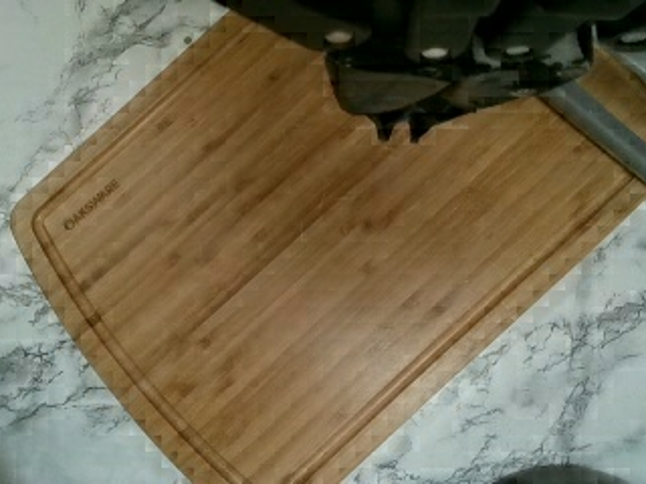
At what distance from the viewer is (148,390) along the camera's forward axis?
42.0 centimetres

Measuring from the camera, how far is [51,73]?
0.470 metres

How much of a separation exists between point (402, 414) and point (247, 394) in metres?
0.102

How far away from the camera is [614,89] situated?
0.425 metres

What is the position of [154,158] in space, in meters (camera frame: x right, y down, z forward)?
(-0.121, -0.060, 0.443)

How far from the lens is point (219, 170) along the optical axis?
1.432ft

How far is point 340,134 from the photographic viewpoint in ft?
1.425

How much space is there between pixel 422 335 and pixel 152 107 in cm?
25.1

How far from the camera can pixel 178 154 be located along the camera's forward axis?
44.1cm

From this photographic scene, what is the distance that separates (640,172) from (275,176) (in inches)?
9.26

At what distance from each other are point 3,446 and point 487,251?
36.1cm

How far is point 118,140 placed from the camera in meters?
0.449

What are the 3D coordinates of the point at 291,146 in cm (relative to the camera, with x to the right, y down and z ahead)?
(-2.2, -6.7, 43.5)

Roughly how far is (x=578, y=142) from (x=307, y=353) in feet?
0.747

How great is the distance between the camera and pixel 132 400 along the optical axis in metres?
0.422

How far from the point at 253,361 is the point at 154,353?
0.069m

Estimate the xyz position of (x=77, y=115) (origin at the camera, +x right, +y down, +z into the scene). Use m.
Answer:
(-0.185, -0.095, 0.461)

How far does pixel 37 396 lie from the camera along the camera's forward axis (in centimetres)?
43.4
